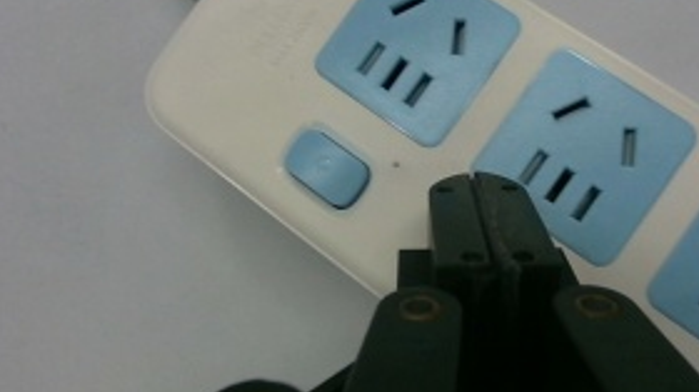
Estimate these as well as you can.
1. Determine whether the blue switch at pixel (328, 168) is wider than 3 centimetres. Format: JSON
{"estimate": false}
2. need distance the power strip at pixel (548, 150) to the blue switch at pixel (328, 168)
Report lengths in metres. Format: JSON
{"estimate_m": 0.046}
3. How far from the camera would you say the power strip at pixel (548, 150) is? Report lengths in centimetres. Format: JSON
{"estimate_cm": 11.1}
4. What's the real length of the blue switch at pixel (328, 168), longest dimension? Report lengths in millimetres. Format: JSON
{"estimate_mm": 19}
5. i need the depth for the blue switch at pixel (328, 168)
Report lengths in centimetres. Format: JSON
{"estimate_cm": 11.5}
